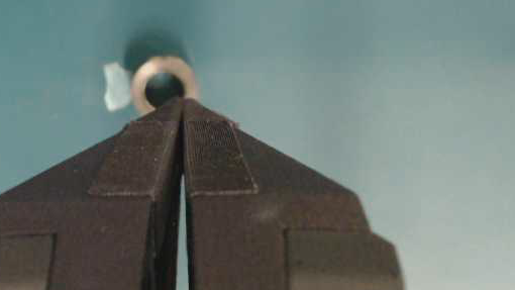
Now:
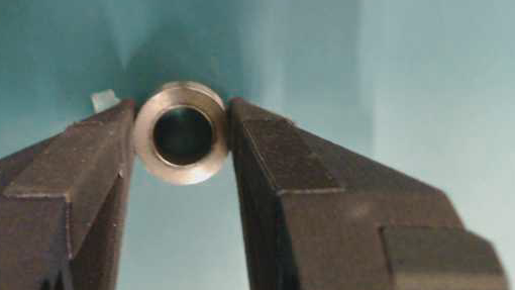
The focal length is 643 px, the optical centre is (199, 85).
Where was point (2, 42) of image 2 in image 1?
[42, 32]
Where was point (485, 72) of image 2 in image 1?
[371, 46]
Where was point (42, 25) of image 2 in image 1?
[69, 20]
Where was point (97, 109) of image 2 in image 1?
[107, 76]
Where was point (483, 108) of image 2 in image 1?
[370, 71]
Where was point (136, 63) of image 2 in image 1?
[133, 44]
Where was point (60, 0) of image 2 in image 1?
[80, 3]
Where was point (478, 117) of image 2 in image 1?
[367, 77]
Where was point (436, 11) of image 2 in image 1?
[335, 5]
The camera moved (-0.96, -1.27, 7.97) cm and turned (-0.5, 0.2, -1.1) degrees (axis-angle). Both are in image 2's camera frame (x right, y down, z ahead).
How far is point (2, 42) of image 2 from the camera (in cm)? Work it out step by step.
In image 1: (42, 32)
Lens distortion: small
With the camera's turn undone = (42, 32) rotated by (0.5, -0.2, 1.1) degrees = (41, 23)
Disparity in x = 41 - 2 = 39 px
Pixels from centre = 41 - 199 = -158 px
Depth = (focal length * move right - pixels from centre * move ahead) / disparity = (643 * (-0.96) - (-158) * 7.97) / 39 = (-617.28 - (-1259.26)) / 39 = 641.98 / 39 = 16.5 cm
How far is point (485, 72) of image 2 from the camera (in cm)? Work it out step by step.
In image 1: (371, 46)
Lens distortion: small
With the camera's turn undone = (371, 46) rotated by (0.5, -0.2, 1.1) degrees = (369, 44)
Disparity in x = 369 - 485 = -116 px
Pixels from centre = 369 - 199 = 170 px
Depth = (focal length * move right - pixels from centre * move ahead) / disparity = (643 * (-0.96) - 170 * 7.97) / (-116) = (-617.28 - 1354.9) / (-116) = -1972.18 / (-116) = 17.0 cm
